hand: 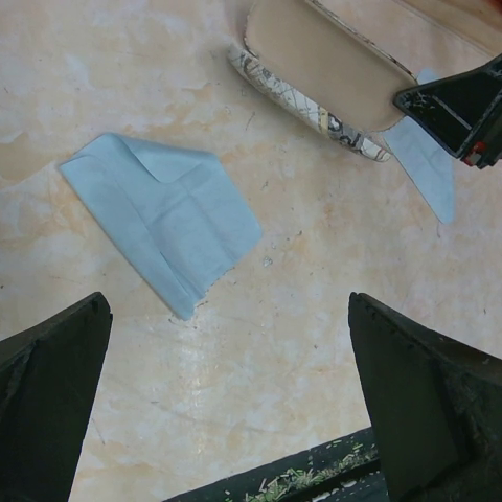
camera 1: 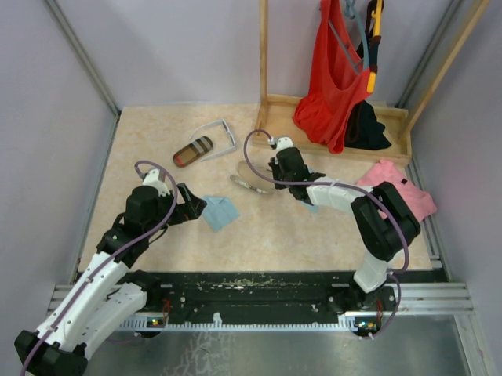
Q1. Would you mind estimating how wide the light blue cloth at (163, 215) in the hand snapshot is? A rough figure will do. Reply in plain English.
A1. About 132mm, judging by the image.

